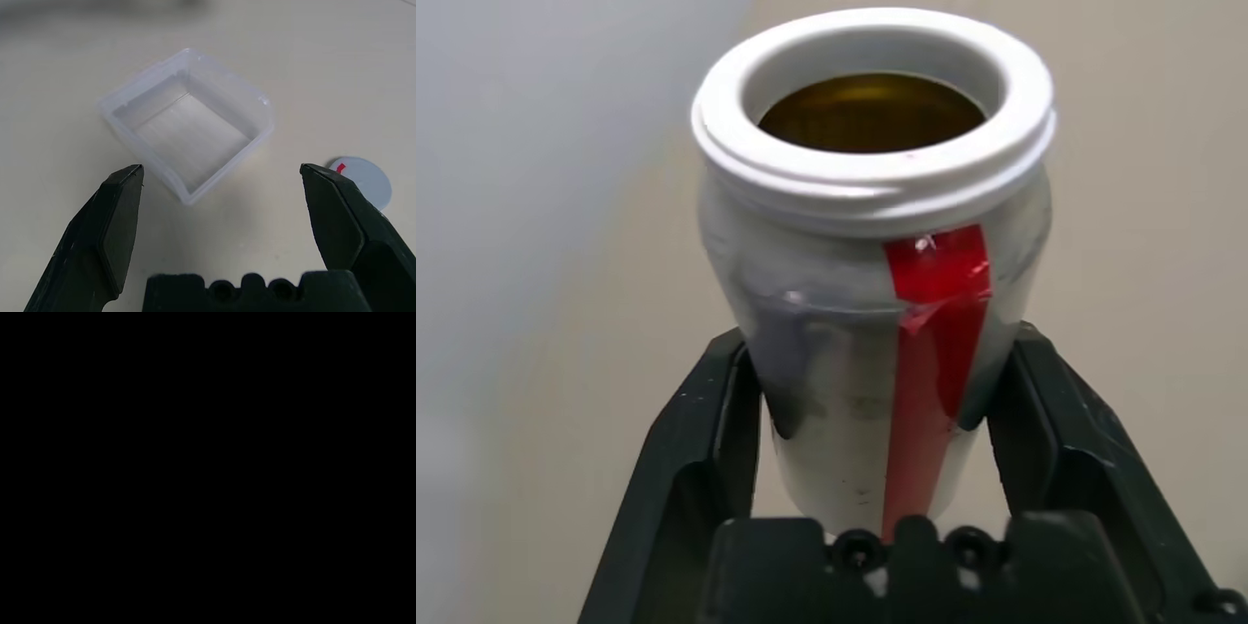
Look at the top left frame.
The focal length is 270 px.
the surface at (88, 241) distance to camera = 76 mm
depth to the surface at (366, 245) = 76 mm
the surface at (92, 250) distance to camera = 75 mm
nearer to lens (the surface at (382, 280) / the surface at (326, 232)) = the surface at (382, 280)
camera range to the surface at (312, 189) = 114 mm
